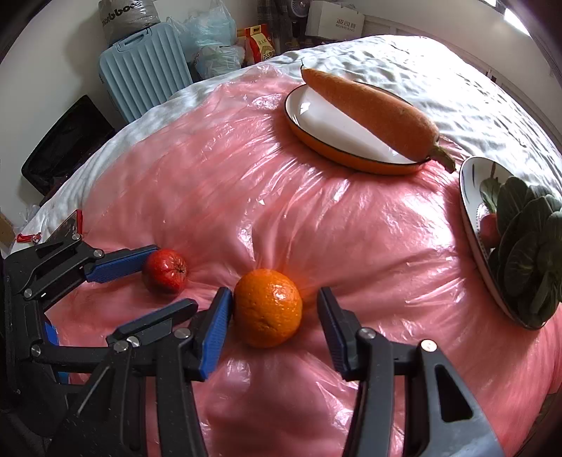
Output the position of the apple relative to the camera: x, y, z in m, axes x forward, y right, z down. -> 0.122, -0.069, 0.021
